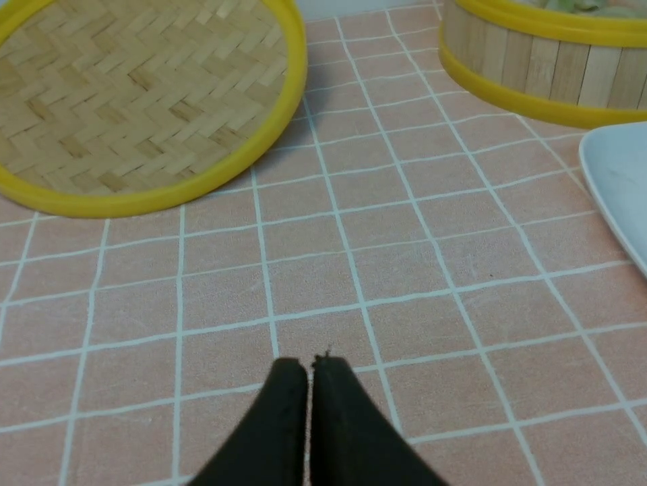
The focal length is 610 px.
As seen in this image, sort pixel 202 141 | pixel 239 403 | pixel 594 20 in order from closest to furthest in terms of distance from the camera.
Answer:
pixel 239 403, pixel 594 20, pixel 202 141

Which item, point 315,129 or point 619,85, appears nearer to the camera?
point 619,85

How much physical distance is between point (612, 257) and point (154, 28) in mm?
376

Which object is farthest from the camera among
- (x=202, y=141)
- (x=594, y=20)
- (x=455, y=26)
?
(x=455, y=26)

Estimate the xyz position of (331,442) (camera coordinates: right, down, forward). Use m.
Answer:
(0.001, 0.028, 0.087)

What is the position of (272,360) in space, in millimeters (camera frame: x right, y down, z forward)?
(-25, 57, 293)

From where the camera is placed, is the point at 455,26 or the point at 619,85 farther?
the point at 455,26

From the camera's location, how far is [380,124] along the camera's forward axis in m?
0.446

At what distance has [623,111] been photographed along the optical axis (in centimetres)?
40.8

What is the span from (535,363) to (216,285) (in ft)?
0.545

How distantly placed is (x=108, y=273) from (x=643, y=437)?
0.906 ft

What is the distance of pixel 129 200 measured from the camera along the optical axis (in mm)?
381

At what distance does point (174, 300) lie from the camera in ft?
1.071

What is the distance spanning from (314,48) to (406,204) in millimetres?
233

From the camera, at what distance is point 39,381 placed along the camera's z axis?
291mm

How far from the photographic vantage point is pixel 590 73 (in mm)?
400

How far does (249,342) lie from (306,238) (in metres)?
0.081

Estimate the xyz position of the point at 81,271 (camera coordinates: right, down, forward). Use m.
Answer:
(-0.141, 0.017, 0.348)

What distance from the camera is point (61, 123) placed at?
440 millimetres

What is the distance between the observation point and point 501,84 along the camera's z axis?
442 millimetres

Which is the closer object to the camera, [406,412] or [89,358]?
[406,412]

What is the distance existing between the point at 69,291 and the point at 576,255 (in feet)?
0.912

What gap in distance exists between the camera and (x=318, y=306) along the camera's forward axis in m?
0.316
